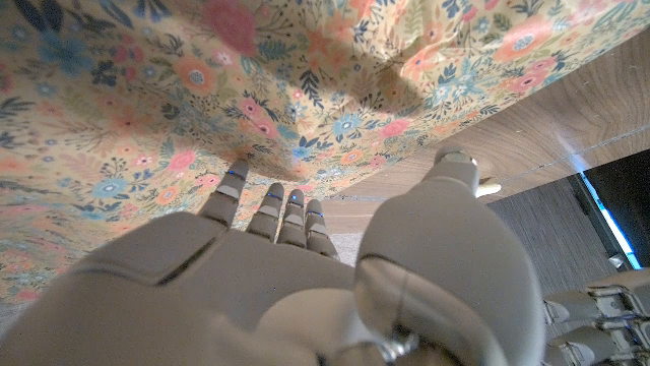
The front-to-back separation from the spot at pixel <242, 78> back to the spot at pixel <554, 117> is 15 centimetres.
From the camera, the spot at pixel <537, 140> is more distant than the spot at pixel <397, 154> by 11 centimetres.
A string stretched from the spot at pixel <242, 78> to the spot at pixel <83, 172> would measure 10 centimetres.
